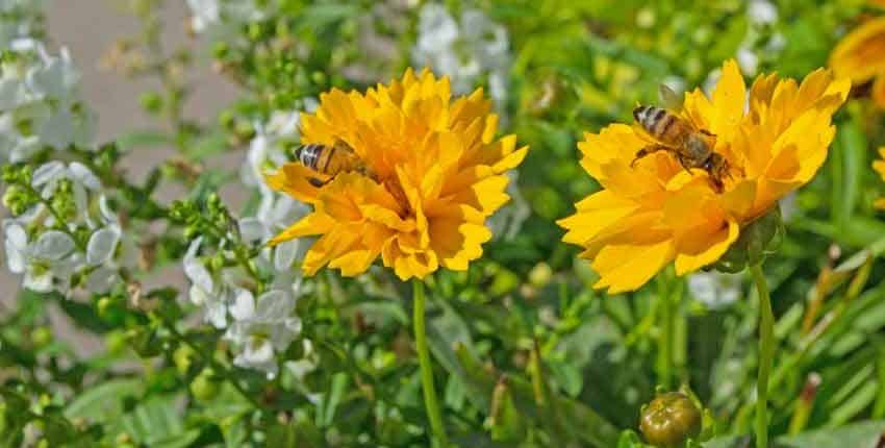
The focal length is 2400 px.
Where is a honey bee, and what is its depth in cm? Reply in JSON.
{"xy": [680, 139], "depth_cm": 32.3}
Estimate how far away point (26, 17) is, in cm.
43.5
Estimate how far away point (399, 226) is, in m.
0.331
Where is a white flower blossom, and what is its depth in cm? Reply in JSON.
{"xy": [206, 288], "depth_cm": 36.9}
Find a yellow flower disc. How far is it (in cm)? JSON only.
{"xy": [688, 200], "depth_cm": 31.1}
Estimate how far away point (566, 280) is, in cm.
46.2
